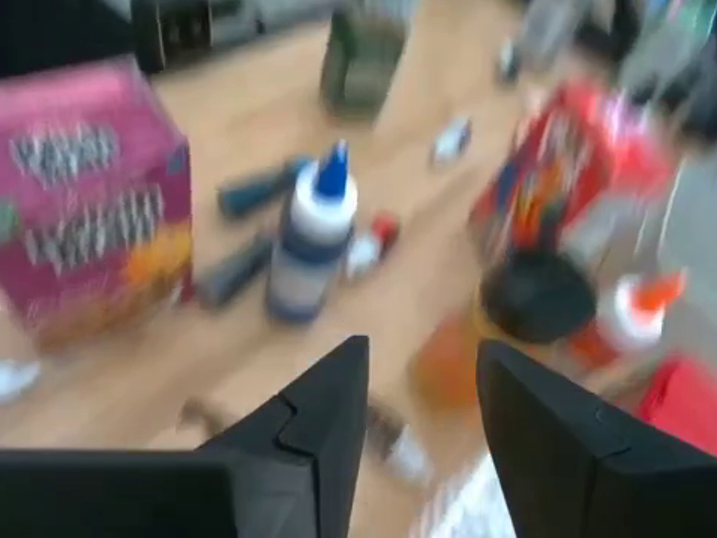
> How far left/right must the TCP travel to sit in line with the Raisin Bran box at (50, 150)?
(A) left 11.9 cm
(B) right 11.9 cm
A
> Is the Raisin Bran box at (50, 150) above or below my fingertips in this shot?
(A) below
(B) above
B
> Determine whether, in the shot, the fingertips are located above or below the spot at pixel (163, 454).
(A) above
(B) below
A
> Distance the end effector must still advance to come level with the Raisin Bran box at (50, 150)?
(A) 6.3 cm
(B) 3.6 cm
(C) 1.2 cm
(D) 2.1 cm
A
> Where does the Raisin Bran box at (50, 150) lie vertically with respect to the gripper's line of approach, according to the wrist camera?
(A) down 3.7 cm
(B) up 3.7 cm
B
